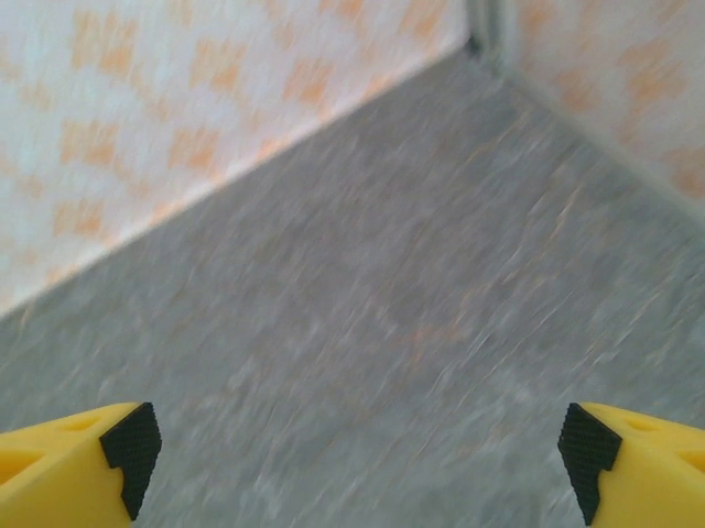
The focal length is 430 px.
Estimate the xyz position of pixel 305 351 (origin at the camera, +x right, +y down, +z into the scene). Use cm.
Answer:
(-4.1, 7.2, 34.1)

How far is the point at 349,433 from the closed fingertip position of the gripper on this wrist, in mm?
224

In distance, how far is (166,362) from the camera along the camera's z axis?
0.375m

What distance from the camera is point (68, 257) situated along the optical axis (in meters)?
0.475

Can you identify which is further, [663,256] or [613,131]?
[613,131]

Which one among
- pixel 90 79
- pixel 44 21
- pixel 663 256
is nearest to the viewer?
pixel 663 256

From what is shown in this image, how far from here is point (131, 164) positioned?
435 mm

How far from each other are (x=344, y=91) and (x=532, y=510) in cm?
42.5

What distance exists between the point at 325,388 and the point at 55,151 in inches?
13.10

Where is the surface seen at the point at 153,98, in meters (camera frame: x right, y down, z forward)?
(-0.191, -0.152, 0.401)

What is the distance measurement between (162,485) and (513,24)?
1.769 feet

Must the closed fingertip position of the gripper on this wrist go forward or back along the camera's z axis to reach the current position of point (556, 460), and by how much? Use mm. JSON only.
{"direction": "forward", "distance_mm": 163}

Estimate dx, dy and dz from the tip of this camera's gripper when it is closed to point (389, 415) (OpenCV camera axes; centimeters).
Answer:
(2.2, 7.3, 20.5)

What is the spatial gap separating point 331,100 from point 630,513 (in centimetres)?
47.3

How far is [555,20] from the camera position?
0.397 metres

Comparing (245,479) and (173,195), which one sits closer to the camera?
(245,479)

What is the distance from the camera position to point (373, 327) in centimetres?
33.5

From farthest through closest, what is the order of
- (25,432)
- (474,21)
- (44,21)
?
(474,21)
(44,21)
(25,432)

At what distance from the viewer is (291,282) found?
1.243 feet

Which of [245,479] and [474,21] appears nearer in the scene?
[245,479]

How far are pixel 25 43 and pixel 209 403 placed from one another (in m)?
0.317

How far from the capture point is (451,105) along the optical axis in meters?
0.431

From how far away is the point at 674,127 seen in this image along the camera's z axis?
13.22 inches

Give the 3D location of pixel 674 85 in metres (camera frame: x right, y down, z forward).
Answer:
(0.237, -0.131, 0.318)

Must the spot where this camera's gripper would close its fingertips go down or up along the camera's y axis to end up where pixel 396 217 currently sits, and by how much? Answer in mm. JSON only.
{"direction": "up", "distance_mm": 73}

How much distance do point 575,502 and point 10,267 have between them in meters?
0.553

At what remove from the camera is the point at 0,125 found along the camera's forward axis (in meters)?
0.365
